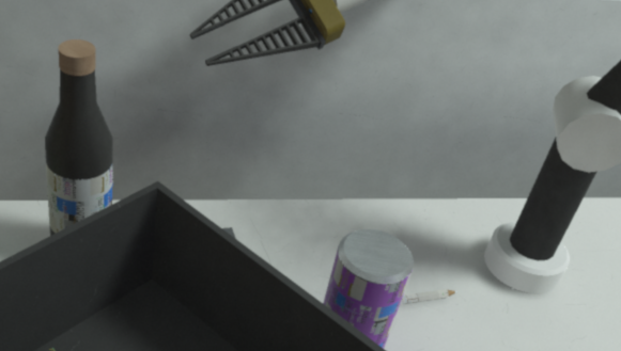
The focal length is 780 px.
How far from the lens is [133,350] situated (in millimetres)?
690

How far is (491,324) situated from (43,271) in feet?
1.451

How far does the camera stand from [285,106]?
3.203ft

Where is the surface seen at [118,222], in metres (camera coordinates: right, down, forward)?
(-0.167, 0.041, 0.672)

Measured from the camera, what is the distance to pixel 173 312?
28.87 inches

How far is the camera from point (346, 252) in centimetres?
66.5

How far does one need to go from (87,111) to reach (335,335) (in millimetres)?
283

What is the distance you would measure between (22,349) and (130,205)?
0.155 m

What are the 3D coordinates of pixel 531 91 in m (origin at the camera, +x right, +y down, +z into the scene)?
(0.288, -0.110, 1.044)

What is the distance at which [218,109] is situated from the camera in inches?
37.71

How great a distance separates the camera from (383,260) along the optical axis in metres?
0.664

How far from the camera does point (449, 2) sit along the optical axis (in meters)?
0.933

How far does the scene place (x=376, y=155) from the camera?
1058mm

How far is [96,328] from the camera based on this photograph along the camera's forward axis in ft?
2.304

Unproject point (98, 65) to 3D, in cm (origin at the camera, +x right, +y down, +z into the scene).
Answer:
(-24.1, -12.6, 88.6)
